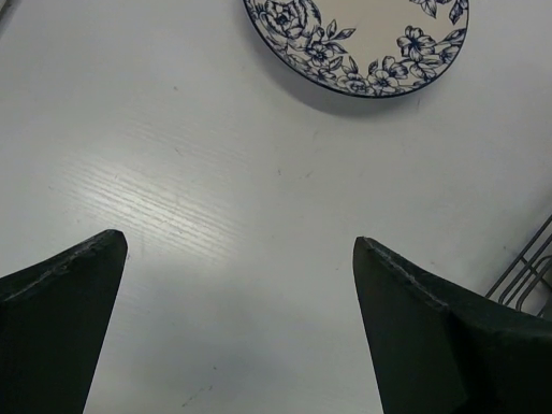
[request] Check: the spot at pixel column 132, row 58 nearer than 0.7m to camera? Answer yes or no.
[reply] yes
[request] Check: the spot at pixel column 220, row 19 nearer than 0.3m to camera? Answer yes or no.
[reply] no
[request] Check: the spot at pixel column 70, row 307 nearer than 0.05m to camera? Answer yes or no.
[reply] no
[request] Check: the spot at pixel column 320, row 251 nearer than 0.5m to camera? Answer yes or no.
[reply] yes
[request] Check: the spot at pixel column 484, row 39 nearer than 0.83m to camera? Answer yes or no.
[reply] yes
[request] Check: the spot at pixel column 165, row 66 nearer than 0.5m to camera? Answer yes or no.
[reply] yes
